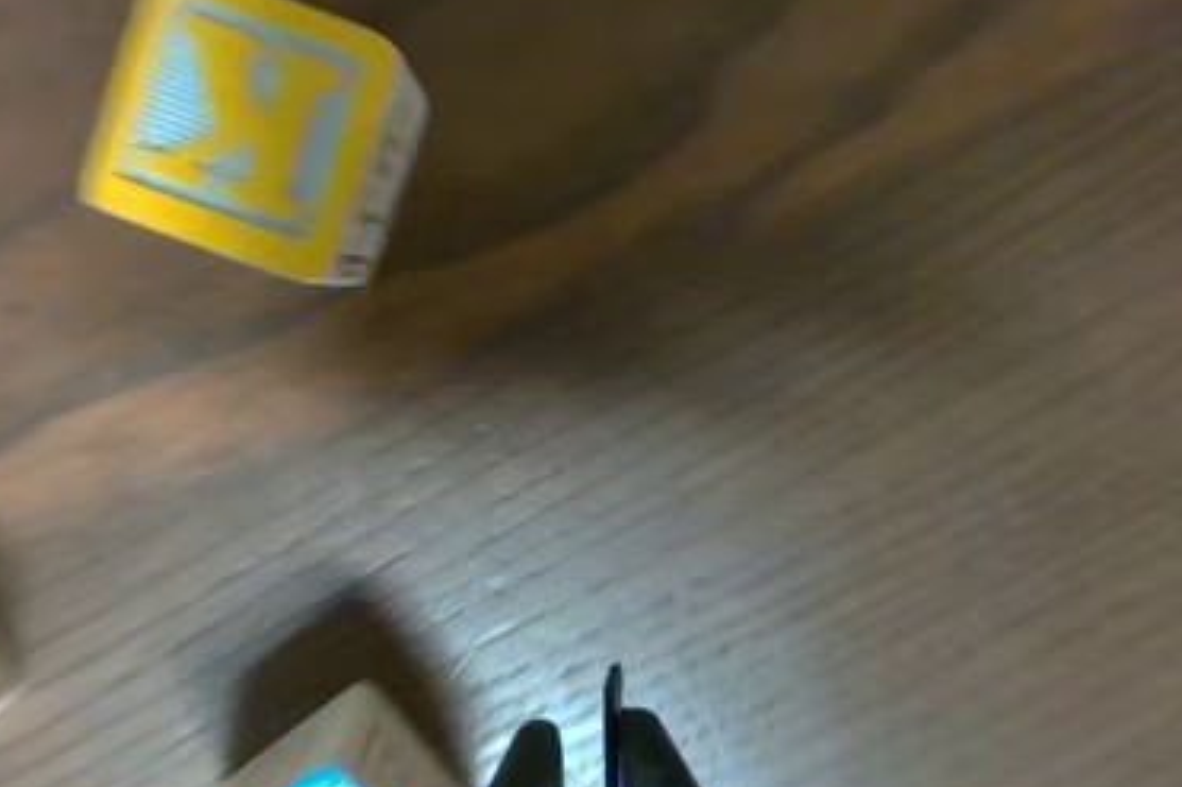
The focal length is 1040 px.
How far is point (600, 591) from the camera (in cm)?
16.1
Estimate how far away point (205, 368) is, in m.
0.156
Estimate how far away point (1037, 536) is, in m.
0.162
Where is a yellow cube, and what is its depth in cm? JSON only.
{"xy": [262, 119], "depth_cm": 12.2}
